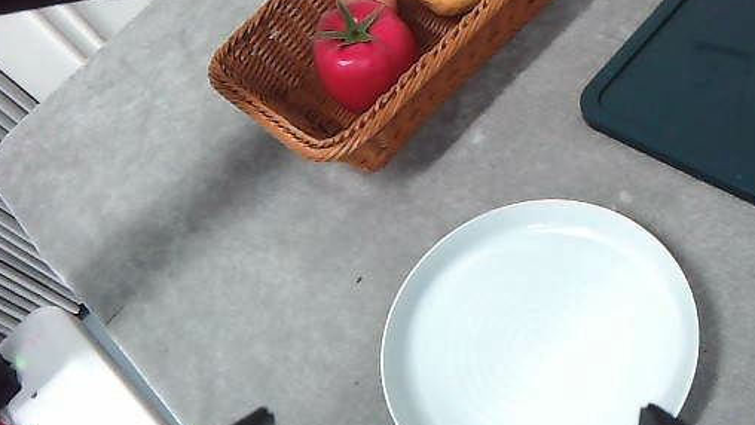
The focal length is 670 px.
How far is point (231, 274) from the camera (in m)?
0.510
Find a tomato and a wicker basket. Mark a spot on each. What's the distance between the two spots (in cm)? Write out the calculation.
Tomato: pixel (363, 46), depth ≈ 47.2 cm
Wicker basket: pixel (260, 69), depth ≈ 56.0 cm
Gap in the image plane ≈ 9.8 cm
Depth gap = 56.0 − 47.2 = 8.8 cm
Distance = √(gap in the image plane² + depth gap²) = √(9.8² + 8.8²) = 13.2 cm
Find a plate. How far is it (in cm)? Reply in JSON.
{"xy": [544, 321], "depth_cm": 40.1}
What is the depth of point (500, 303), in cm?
41.7
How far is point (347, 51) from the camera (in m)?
0.473
